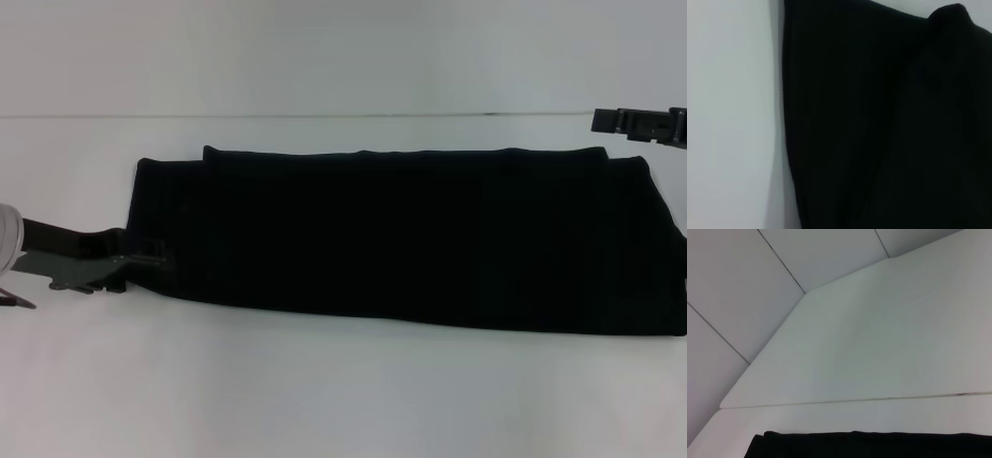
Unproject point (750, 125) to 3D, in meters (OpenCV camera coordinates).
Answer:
(-0.039, 0.005, 0.214)

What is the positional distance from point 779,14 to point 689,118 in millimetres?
75

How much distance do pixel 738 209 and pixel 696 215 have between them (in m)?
0.02

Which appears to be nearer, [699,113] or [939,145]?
[699,113]

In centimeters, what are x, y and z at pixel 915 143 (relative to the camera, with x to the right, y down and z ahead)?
(3.9, 1.4, 25.7)

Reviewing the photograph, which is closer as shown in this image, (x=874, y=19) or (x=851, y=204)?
(x=851, y=204)

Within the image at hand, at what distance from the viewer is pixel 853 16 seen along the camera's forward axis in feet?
0.87

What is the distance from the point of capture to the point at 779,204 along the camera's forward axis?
0.21 metres

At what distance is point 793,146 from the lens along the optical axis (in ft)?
0.73

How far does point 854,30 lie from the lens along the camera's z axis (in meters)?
0.26

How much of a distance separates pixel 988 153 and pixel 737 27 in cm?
15.9

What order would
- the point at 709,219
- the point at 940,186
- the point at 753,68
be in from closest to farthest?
the point at 709,219 < the point at 753,68 < the point at 940,186

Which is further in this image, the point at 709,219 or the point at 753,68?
the point at 753,68

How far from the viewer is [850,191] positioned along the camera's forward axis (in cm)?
22.8

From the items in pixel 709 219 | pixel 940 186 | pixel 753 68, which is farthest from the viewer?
pixel 940 186

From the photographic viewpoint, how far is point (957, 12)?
0.965 feet

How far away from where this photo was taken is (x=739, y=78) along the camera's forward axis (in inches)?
8.53

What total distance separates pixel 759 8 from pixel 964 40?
0.13m

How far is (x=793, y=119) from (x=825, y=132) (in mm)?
17

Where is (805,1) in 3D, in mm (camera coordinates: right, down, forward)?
(-17, -57, 247)

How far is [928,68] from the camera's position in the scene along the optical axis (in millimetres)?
283

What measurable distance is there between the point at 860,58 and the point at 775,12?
0.166 feet

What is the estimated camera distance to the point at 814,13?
0.818 feet
